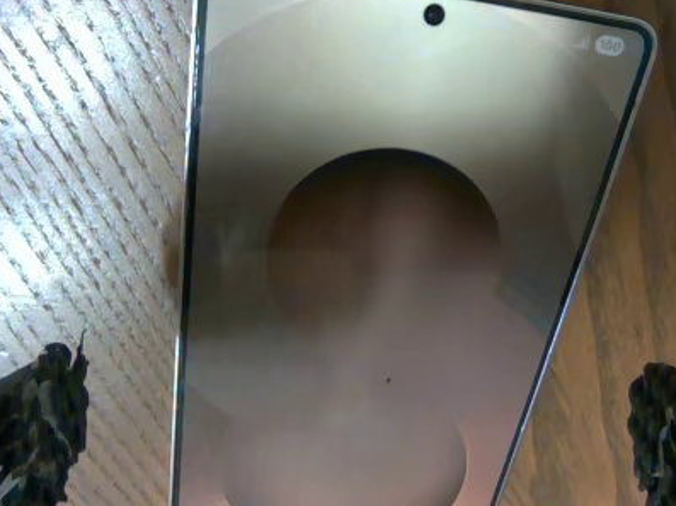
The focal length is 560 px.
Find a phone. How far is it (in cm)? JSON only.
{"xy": [416, 103], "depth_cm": 10.5}
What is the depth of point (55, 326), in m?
0.12
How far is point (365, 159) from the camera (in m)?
0.11
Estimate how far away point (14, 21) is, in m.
0.10
